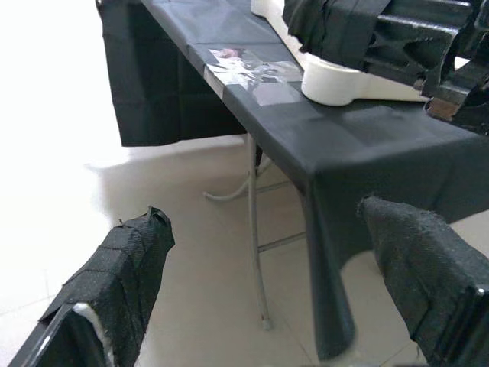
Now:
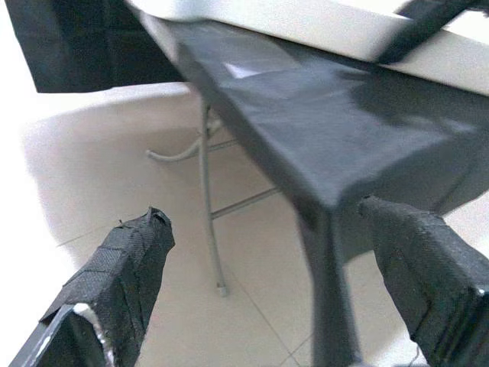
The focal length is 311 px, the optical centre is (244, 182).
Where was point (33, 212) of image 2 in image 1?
hidden
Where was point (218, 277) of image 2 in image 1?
[263, 309]
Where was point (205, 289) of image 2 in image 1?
[250, 319]
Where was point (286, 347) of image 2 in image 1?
out of view
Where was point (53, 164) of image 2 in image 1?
[128, 201]
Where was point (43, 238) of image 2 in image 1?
hidden
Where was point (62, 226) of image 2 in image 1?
hidden
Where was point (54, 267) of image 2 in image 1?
hidden
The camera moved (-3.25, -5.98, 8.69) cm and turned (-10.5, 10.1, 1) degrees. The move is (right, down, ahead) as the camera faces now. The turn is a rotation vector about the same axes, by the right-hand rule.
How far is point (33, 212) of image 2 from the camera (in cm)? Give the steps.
Match in image 1: hidden, so can't triangulate
Depth ≈ 81.3 cm
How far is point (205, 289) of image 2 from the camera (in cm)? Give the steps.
Match in image 1: (250, 319)
Lens distortion: small
With the camera's turn undone = (250, 319) rotated by (10.5, -10.1, -1) degrees = (198, 257)
Parallax in y = 257 - 289 = -32 px
Pixels from centre = 257 - 182 = 75 px
Depth = (focal length × move down - pixels from centre × move ahead) / parallax = (311 × (-5.98) - 75 × 8.69) / (-32) = (-1859.78 - 651.75) / (-32) = -2511.53 / (-32) = 78.5 cm
